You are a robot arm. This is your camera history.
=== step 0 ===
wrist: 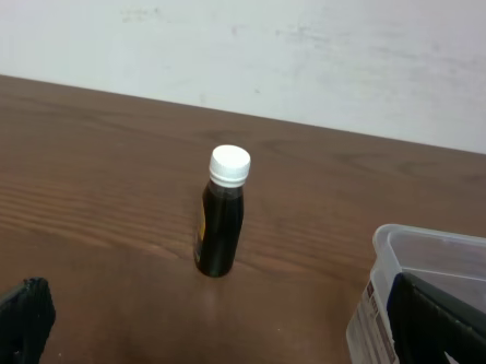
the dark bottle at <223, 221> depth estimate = 0.277 m
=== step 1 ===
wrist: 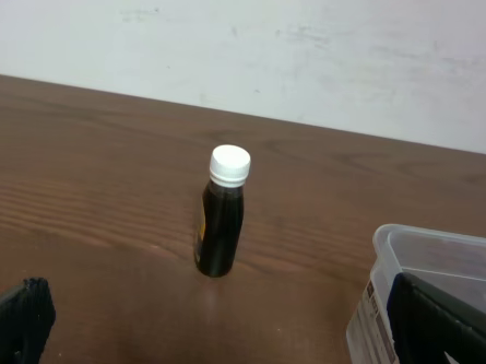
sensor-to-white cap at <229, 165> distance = 0.259 m
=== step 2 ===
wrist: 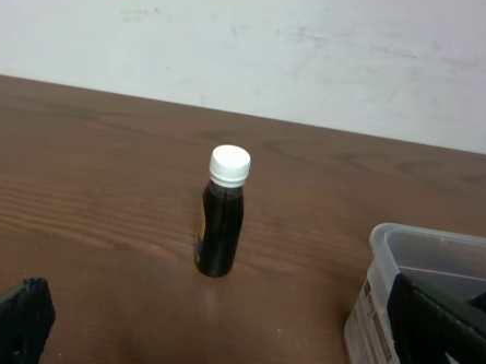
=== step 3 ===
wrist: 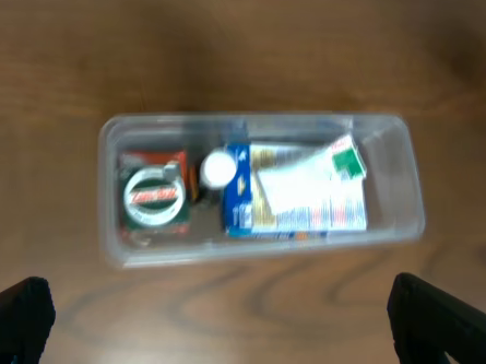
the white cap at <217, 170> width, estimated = 0.031 m
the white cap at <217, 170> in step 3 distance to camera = 0.327 m
